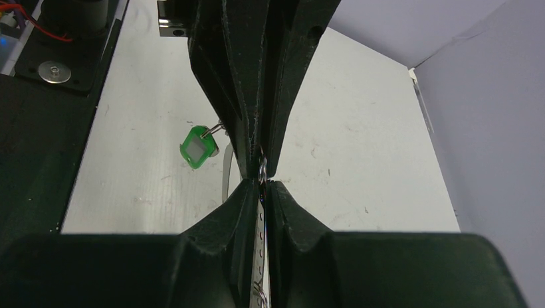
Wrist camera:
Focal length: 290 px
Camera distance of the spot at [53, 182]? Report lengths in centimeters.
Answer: 27.3
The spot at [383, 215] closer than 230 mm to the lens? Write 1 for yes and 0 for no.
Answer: 0
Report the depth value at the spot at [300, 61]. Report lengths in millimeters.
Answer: 131
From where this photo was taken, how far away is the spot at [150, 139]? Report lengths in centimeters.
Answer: 34.5
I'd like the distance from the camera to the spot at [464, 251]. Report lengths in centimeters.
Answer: 3.3
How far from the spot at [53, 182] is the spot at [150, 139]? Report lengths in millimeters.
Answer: 107
